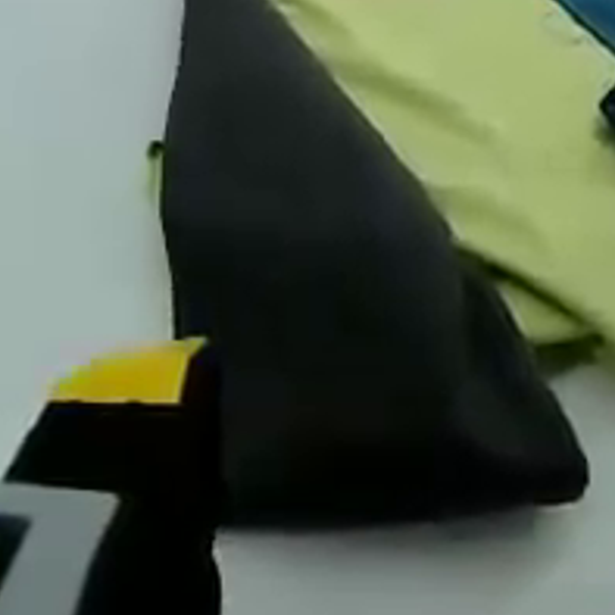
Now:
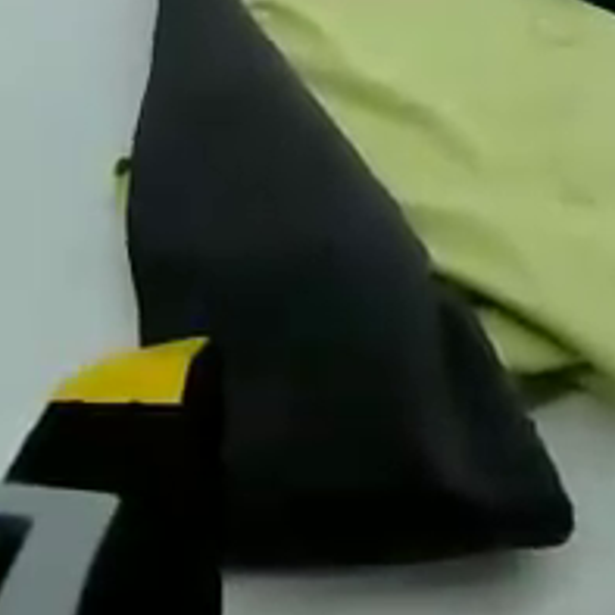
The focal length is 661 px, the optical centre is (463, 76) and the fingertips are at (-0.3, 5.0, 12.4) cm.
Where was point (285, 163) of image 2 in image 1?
[316, 147]
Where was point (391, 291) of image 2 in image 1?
[418, 266]
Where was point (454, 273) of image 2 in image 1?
[476, 249]
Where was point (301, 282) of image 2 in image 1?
[333, 257]
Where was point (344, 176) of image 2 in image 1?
[371, 161]
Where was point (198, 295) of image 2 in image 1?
[232, 270]
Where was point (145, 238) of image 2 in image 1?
[179, 216]
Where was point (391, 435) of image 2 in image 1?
[418, 398]
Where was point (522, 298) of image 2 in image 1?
[540, 273]
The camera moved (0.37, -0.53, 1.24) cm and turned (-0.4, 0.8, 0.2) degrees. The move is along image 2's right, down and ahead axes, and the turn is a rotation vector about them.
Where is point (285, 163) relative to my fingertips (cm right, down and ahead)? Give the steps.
In image 1: (316, 147)
Lens distortion: small
With the camera's turn undone = (316, 147) rotated by (0.4, -0.8, -0.2) degrees = (307, 143)
Parallax in x = 307 - 285 = 22 px
Pixels from centre = 307 - 463 = -156 px
Depth = (focal length * move right - pixels from centre * move ahead) / parallax = (661 * 0.37 - (-156) * 1.24) / 22 = (244.57 - (-193.44)) / 22 = 438.01 / 22 = 19.9 cm
Right of the camera ≈ -5.5 cm
Down from the camera ≈ 2.7 cm
Offset = (right, down, depth) - fingertips = (-5.5, 2.7, 19.9) - (-0.3, 5.0, 12.4) = (-5.2, -2.3, 7.5) cm
Would the fingertips close on that exact spot? no
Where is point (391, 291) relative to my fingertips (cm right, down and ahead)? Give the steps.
In image 1: (418, 266)
Lens distortion: too large to triangulate
Depth by eye ≈ 16.5 cm
Right of the camera ≈ -1.9 cm
Down from the camera ≈ 5.6 cm
Offset = (right, down, depth) - fingertips = (-1.9, 5.6, 16.5) - (-0.3, 5.0, 12.4) = (-1.6, 0.6, 4.1) cm
Would the fingertips close on that exact spot? no
